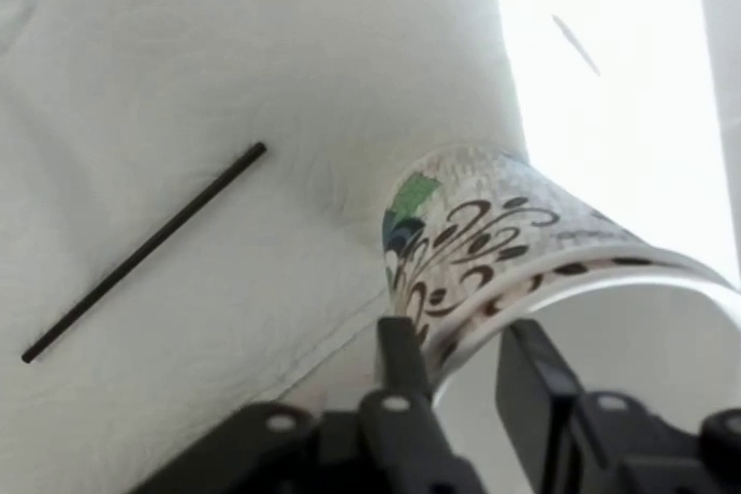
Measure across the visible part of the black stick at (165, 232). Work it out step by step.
Physical span: about 12.0 cm
Endpoints: (23, 359), (264, 144)
Span in the image = sqrt((264 - 23)^2 + (359 - 144)^2) = 323 px
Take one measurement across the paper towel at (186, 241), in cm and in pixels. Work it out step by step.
Physical span: about 15.6 cm
Endpoints: (18, 41), (300, 376)
Span in the image = sqrt((300 - 18)^2 + (376 - 41)^2) = 438 px
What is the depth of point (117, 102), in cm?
25.3
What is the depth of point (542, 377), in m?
0.142
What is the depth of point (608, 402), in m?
0.129
